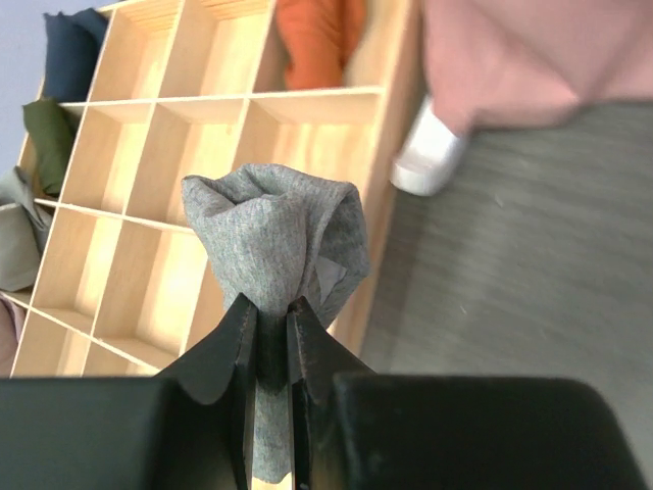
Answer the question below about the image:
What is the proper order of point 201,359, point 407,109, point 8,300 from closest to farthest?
point 201,359
point 407,109
point 8,300

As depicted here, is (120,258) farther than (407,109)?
Yes

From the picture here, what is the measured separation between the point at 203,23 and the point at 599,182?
35.2 centimetres

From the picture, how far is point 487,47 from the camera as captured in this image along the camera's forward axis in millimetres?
253

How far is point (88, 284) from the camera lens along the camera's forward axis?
443mm

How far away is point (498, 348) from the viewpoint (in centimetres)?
26.7

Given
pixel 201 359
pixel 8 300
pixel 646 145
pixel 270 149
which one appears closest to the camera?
pixel 201 359

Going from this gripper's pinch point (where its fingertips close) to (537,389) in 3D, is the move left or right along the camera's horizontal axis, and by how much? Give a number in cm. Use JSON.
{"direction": "right", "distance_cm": 3.5}

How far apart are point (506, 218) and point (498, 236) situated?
0.038 ft

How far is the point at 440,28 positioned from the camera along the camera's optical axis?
276 millimetres

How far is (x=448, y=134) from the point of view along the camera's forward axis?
0.288 meters

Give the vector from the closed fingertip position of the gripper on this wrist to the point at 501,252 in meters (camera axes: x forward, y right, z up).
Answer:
(0.129, 0.123, 0.015)

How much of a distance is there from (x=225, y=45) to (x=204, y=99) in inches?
3.75

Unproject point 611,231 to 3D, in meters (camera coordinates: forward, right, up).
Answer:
(0.255, 0.153, 0.007)

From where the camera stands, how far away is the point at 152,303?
1.288 ft

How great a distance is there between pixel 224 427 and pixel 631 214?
26.3 centimetres

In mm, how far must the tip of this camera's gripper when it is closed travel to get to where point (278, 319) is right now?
20

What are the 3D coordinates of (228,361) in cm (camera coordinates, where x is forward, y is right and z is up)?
(8.6, -2.0, -2.3)

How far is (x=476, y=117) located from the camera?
27.4cm

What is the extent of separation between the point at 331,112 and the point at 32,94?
1.535 feet

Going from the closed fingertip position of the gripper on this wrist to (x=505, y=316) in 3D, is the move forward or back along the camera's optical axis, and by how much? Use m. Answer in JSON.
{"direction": "forward", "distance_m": 0.120}

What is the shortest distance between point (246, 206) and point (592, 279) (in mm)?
212

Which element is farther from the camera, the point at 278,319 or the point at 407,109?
the point at 407,109

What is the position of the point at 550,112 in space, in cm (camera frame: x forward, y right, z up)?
(25.6, 12.2, 7.2)

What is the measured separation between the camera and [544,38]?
0.224 metres

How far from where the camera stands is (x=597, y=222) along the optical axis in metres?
0.259

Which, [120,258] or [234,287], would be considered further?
[120,258]
